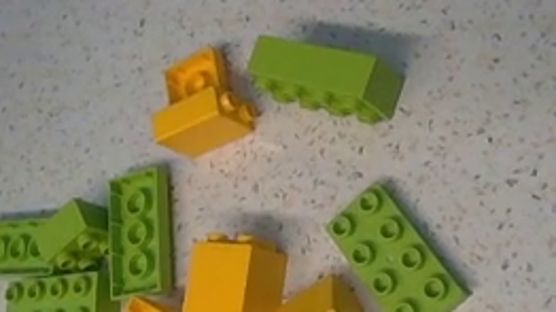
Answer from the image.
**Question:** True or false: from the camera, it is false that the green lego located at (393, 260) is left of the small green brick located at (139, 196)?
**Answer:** true

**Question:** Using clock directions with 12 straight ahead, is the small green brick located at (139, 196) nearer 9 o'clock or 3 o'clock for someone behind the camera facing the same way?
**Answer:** 9 o'clock

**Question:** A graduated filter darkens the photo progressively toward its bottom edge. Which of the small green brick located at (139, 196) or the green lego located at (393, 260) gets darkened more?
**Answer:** the green lego

